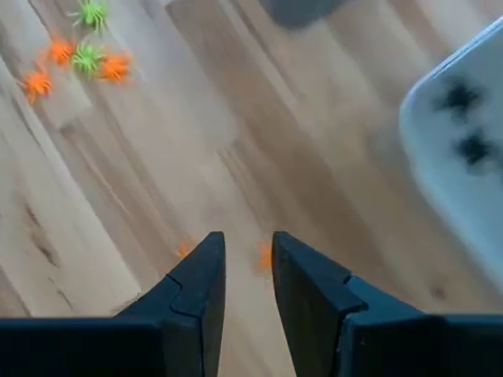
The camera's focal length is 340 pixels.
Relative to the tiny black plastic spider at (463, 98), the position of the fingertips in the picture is lower.
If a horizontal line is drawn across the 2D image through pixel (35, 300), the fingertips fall above it.
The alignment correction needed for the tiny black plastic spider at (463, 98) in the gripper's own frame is 16 cm right and 3 cm up.
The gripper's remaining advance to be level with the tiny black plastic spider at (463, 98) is 15 cm.
